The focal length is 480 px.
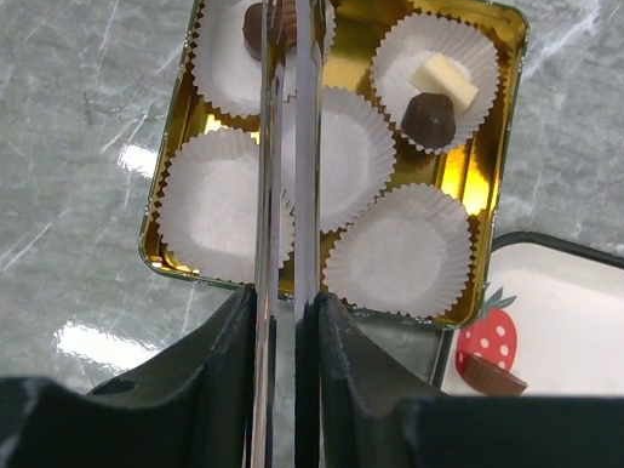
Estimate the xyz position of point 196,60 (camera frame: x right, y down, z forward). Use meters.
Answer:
(-0.060, -0.090, 0.247)

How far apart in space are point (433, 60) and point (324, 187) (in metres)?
0.094

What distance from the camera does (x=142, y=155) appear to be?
27.2 cm

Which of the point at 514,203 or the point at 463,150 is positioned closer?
the point at 463,150

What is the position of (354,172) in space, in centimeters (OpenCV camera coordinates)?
(2.4, -3.5, 27.6)

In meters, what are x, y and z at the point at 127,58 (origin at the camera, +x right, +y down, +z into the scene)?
(-0.107, -0.102, 0.275)

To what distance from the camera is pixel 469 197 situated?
265mm

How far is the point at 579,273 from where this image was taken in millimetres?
293

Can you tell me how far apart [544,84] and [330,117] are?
0.480 ft

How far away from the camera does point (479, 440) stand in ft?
0.103

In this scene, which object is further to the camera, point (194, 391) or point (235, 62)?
point (235, 62)

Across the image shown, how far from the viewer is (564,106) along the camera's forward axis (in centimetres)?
30.7

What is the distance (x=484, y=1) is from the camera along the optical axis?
0.821 feet

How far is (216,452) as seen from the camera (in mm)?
86

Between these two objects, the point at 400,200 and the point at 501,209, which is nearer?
the point at 400,200

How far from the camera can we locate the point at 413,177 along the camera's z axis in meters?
0.274

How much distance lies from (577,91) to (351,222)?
0.602 feet

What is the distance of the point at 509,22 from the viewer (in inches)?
9.90

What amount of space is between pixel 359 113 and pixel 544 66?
135mm

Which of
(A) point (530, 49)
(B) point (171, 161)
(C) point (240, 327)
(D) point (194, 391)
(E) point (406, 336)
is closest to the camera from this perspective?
(D) point (194, 391)

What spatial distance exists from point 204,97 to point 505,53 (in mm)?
165

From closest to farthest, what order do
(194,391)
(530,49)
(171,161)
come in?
(194,391) < (171,161) < (530,49)

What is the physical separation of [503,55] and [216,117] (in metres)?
0.160
